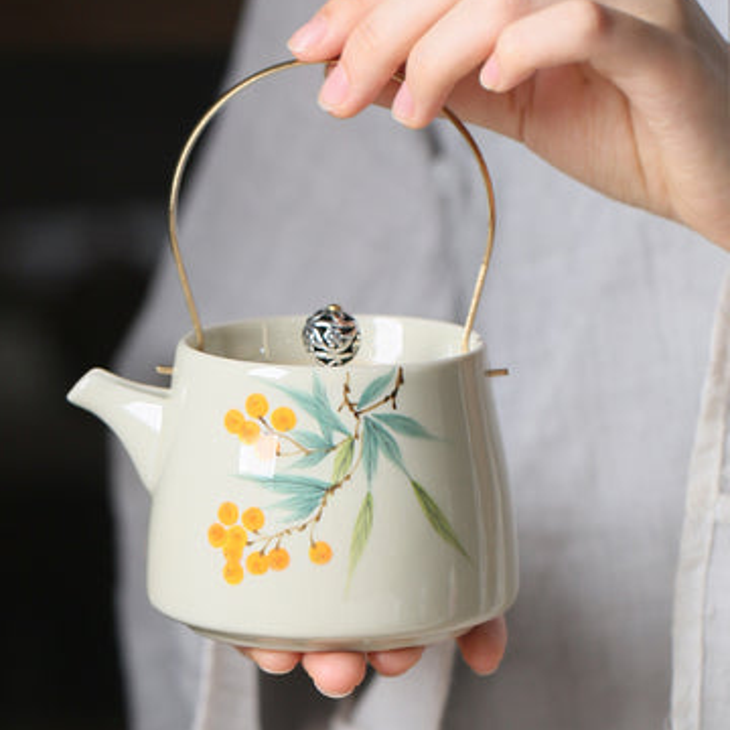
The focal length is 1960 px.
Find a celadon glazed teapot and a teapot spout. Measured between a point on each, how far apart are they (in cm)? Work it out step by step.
Celadon glazed teapot: at (321, 471), depth ~ 49.8 cm
Teapot spout: at (126, 414), depth ~ 54.0 cm
Offset in the image plane ~ 5.5 cm
Depth offset = 54.0 - 49.8 = 4.2 cm
Straight-line distance = sqrt(offset in the image plane**2 + depth offset**2) = sqrt(5.5**2 + 4.2**2) = 6.9 cm
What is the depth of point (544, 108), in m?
0.56
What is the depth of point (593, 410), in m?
0.68
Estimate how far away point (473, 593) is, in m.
0.51
